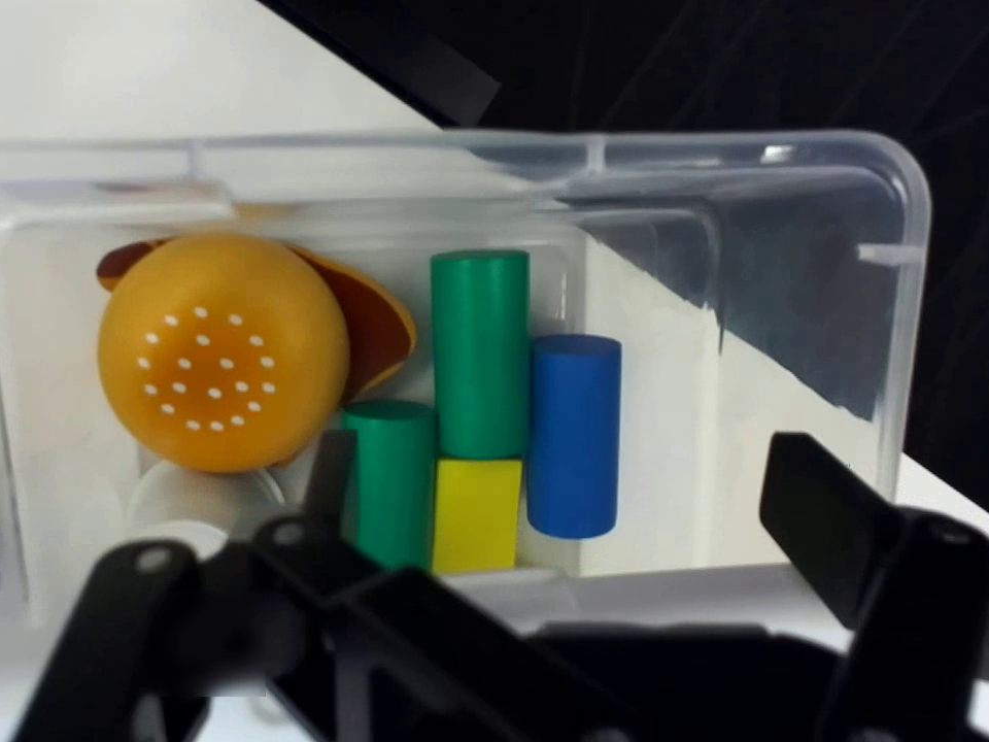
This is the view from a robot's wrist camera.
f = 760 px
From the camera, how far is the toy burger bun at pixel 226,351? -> ~198 mm
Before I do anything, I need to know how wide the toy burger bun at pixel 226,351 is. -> ~67 mm
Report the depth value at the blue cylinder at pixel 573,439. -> ~233 mm
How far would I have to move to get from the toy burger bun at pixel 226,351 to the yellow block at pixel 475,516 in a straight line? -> ~96 mm
